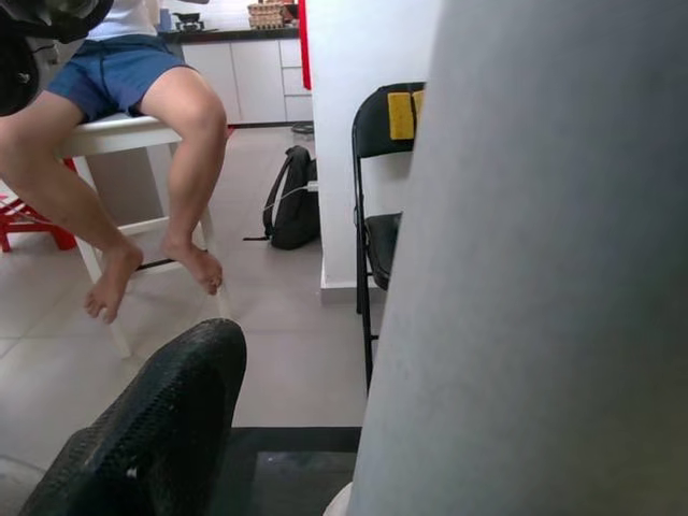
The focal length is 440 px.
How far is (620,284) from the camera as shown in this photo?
69mm

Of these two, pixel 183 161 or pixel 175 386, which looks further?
pixel 183 161

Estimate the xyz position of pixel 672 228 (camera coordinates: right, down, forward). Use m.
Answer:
(0.049, -0.004, 0.064)

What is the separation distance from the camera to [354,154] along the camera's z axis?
0.962 m

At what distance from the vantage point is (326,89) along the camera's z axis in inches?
40.63

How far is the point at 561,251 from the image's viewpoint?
0.072 metres

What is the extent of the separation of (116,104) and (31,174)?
0.231 meters

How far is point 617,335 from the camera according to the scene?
7.1cm

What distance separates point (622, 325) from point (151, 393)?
3.07 inches

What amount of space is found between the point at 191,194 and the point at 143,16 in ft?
1.370

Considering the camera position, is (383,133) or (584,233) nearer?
(584,233)

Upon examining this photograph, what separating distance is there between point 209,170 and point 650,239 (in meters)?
0.961

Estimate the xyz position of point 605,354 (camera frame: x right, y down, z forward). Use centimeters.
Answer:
(4.4, 1.7, 7.3)

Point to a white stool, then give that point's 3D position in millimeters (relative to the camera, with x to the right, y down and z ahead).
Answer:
(118, 133), at (-484, -257, 928)

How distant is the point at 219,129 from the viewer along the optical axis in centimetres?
92.9

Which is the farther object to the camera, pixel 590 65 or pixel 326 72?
pixel 326 72

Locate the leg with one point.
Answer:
(538, 269)

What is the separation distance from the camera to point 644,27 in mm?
82

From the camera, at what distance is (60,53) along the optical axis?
0.829 ft
